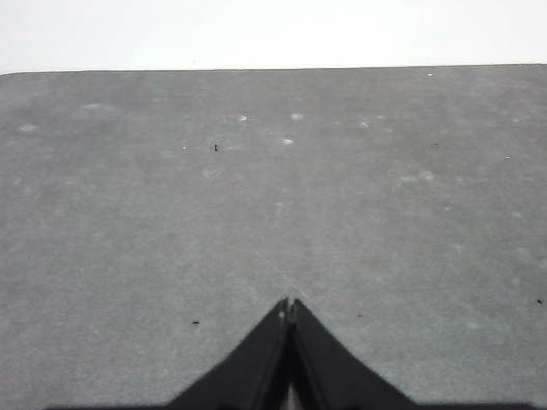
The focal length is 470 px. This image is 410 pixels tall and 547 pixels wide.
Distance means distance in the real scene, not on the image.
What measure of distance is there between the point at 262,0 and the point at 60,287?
1.720 feet

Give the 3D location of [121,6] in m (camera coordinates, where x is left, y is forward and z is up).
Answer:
(0.212, 0.676, 0.278)

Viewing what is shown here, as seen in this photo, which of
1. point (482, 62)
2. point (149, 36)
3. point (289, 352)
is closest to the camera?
point (289, 352)

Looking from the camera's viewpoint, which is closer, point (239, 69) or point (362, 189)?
point (362, 189)

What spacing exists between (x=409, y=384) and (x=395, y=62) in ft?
1.992

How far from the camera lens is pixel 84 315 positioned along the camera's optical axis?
0.944 feet

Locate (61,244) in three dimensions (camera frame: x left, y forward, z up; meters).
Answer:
(0.156, 0.350, -0.029)

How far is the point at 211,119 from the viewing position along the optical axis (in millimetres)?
557

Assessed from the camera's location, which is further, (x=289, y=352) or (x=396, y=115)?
(x=396, y=115)

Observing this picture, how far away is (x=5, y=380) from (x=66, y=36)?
576 mm

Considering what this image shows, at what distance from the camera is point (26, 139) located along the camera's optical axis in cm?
50.8

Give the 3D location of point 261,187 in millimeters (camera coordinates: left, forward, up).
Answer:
(11, 420, 16)

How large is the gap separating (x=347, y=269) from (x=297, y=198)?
0.331 ft

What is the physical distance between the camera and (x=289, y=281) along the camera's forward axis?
1.027ft

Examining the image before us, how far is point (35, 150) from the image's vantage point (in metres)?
0.485

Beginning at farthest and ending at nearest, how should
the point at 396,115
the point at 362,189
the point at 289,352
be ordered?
the point at 396,115, the point at 362,189, the point at 289,352

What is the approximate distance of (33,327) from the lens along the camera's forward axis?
28.1 centimetres

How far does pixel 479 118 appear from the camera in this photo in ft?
1.832

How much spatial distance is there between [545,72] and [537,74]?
0.022 meters

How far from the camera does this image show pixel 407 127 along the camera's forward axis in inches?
21.04

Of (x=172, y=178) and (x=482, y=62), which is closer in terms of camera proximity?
(x=172, y=178)

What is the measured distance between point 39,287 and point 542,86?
671mm

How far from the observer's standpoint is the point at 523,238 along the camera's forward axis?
0.350 metres
